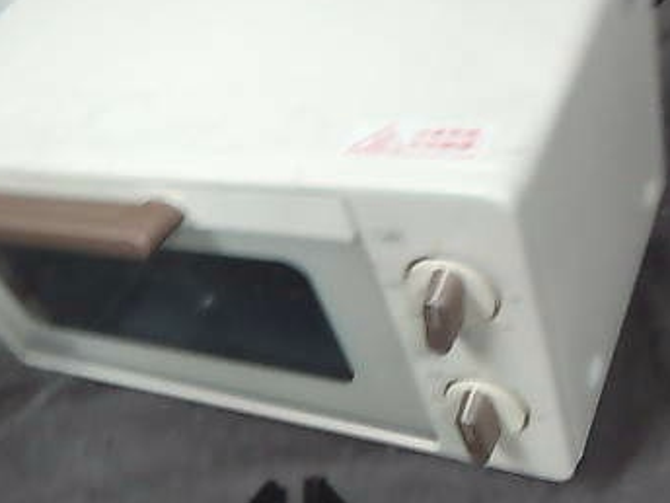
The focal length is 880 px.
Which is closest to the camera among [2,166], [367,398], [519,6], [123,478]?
[519,6]

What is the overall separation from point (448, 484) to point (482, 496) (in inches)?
0.72

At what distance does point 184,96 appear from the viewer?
0.395 meters

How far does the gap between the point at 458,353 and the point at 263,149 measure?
114 millimetres

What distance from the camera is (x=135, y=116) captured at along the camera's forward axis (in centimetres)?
39.5

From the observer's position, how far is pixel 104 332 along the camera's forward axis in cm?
51.2

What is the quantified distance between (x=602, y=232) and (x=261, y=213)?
0.508ft

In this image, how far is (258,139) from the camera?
1.158 ft

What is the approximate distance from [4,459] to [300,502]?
0.691 ft

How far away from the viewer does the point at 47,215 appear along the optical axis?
0.385 m

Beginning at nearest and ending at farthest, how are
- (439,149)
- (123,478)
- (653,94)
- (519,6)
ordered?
(439,149), (519,6), (653,94), (123,478)

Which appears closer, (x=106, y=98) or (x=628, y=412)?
(x=106, y=98)

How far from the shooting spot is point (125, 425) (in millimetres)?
538

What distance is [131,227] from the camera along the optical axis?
0.360 m

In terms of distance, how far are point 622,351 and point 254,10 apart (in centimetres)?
26.1

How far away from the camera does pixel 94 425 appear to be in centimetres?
54.6

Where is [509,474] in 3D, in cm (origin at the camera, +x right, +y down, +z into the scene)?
(8.8, 11.3, 44.3)

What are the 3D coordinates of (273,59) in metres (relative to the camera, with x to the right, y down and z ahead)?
(-0.027, -0.085, 0.394)

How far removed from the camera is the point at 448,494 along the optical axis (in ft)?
1.456

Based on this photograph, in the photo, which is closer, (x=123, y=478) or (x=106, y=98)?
(x=106, y=98)

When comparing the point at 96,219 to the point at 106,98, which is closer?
the point at 96,219

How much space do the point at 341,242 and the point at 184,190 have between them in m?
0.069

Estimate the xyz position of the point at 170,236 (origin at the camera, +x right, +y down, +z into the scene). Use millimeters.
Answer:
(-73, -7, 387)
